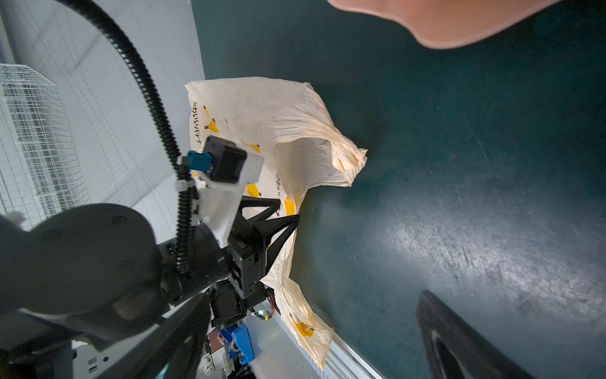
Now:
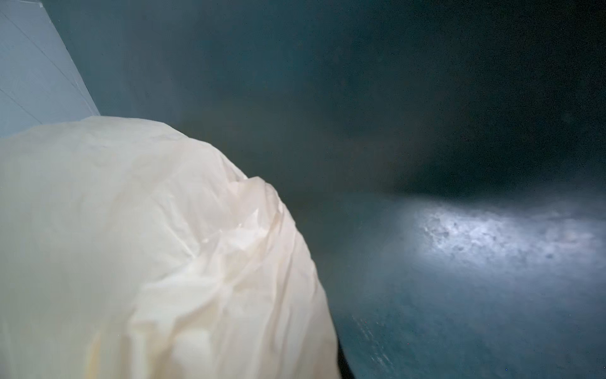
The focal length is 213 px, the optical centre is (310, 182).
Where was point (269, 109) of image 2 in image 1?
[322, 93]
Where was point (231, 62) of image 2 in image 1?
[308, 64]
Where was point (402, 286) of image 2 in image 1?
[370, 202]
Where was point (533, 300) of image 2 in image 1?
[423, 201]
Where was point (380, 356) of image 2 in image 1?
[352, 256]
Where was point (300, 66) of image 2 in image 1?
[342, 73]
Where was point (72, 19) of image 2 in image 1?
[210, 18]
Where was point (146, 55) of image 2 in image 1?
[256, 51]
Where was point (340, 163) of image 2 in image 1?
[352, 127]
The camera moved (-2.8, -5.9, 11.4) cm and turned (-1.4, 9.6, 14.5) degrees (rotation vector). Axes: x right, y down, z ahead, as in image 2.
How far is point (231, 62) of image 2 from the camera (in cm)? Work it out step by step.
In image 1: (308, 64)
Lens distortion: small, but non-square pixels can throw off triangulation
Estimated depth ≈ 15.4 cm
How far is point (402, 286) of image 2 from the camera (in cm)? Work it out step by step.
In image 1: (370, 202)
Lens distortion: small
Without the rotation = (370, 202) rotated by (1.4, -9.6, -14.5) degrees = (335, 186)
Disparity in y = 186 − 286 = -100 px
Pixels from centre = 186 − 182 = 4 px
Depth = (focal length × move down − pixels from centre × move ahead) ÷ disparity = (213 × (-5.9) − 4 × 11.4) ÷ (-100) = (-1256.7 − 45.6) ÷ (-100) = -1302.3 ÷ (-100) = 13.0 cm
